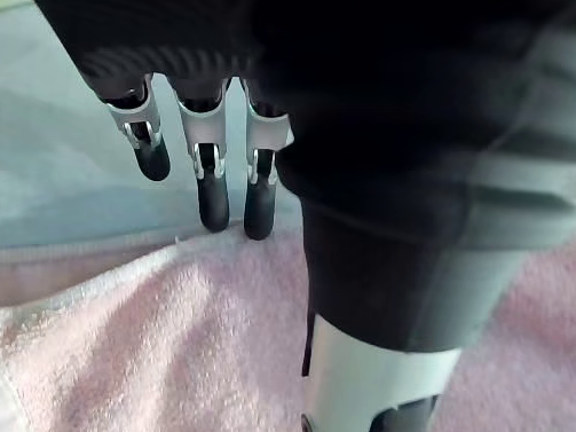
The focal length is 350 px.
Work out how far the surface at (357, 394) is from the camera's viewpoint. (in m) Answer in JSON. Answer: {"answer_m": 0.080}
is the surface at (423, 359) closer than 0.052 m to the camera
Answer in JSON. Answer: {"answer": false}
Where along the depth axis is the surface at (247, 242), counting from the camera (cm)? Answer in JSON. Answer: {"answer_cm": 17.0}
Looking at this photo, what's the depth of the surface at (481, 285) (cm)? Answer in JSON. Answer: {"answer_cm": 6.8}
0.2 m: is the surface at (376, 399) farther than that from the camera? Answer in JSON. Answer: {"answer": false}
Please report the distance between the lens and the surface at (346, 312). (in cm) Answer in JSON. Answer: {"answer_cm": 7.4}
